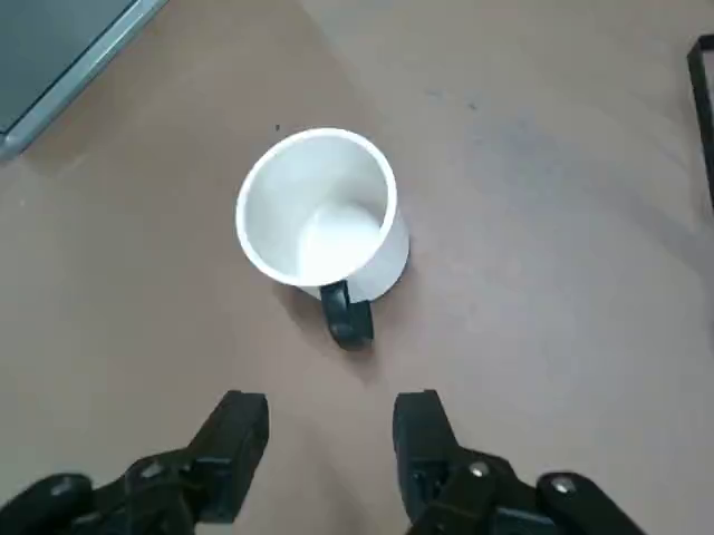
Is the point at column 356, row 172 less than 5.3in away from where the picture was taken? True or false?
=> False.
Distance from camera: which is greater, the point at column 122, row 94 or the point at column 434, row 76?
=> point at column 122, row 94
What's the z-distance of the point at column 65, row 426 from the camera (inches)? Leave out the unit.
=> 13.3
